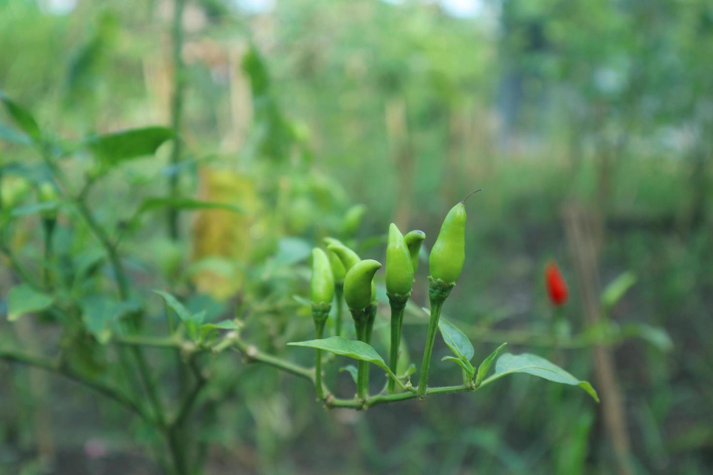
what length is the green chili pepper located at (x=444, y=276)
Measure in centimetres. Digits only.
5.2

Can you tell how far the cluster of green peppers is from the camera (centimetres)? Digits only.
21.7

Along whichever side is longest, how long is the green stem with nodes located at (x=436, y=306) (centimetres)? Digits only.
3.0

